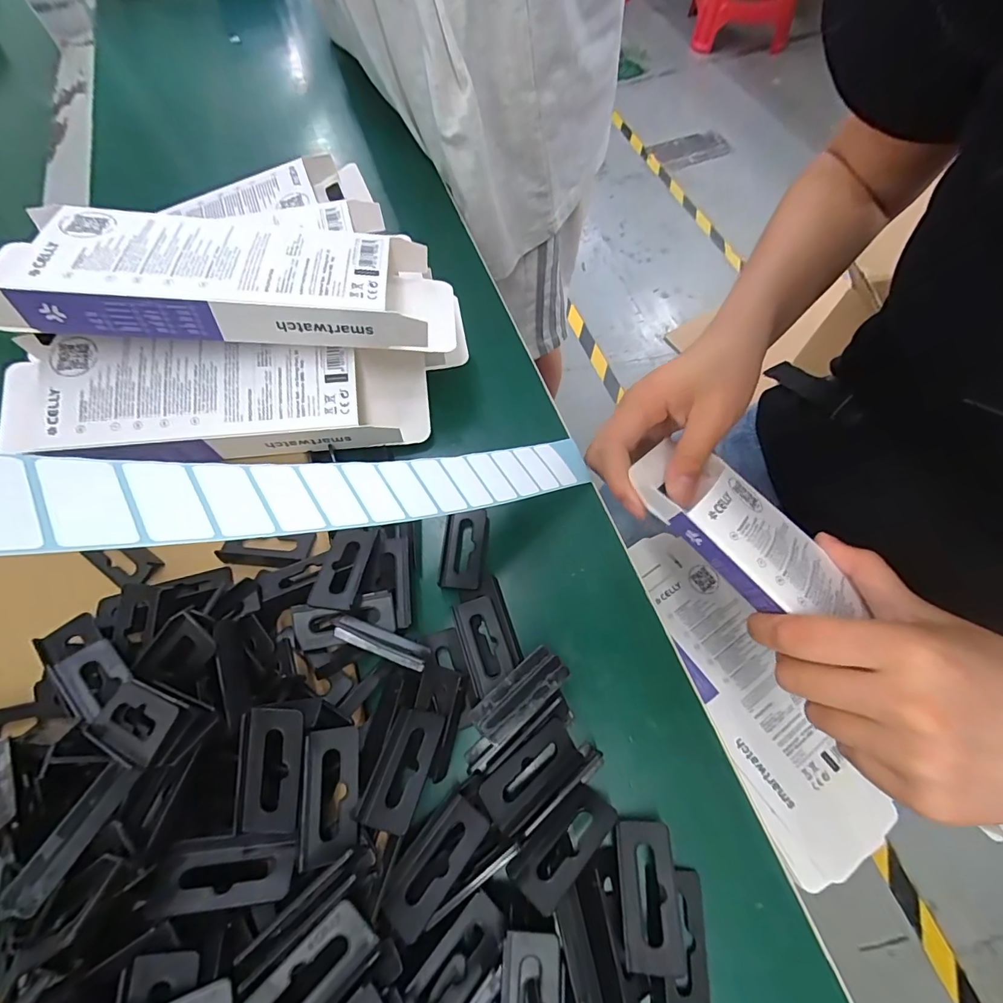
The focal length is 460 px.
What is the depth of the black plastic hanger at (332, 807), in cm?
18.7
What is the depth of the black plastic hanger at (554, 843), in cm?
19.1
